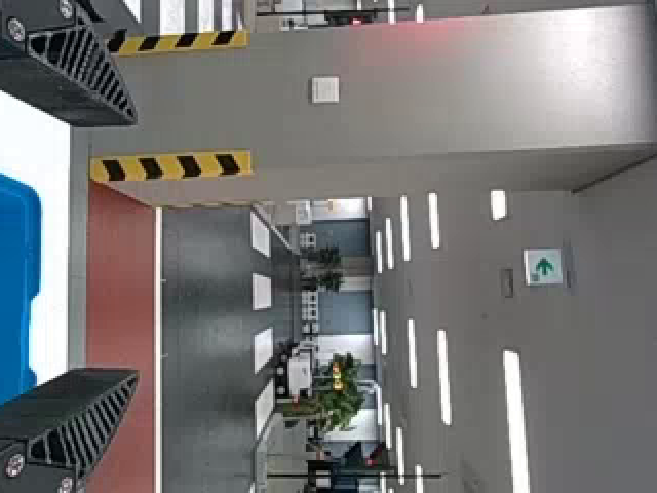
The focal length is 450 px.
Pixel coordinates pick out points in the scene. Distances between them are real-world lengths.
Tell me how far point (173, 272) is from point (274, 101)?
72.76 inches

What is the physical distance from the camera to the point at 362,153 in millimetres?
2075

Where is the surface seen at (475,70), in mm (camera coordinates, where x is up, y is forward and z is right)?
(822, 2121, 680)

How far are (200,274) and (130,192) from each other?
5.841ft

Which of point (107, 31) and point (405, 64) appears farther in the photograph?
point (107, 31)

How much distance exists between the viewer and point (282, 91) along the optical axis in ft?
6.952

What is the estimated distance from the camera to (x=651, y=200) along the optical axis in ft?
7.232

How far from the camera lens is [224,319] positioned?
4.936m

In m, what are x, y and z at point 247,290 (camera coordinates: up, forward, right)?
(-0.623, 6.242, -1.156)

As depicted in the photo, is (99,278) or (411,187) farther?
(411,187)

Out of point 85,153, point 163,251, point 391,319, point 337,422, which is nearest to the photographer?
point 85,153

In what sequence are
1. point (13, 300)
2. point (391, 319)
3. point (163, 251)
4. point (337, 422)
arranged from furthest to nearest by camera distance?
point (391, 319), point (337, 422), point (163, 251), point (13, 300)

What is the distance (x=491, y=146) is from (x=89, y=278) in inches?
82.91

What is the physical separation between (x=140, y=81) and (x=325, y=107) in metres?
0.927

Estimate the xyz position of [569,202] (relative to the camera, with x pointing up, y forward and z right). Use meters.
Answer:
(0.282, 2.930, 1.526)

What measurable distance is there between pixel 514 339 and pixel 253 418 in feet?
12.982

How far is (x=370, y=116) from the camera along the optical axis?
6.884 ft

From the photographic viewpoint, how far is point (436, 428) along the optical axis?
668.1cm

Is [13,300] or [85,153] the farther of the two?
[85,153]

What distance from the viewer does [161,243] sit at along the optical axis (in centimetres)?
318.0

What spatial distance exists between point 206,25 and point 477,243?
3.571 metres

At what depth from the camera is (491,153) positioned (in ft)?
6.876

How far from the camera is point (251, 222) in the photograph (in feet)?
22.497
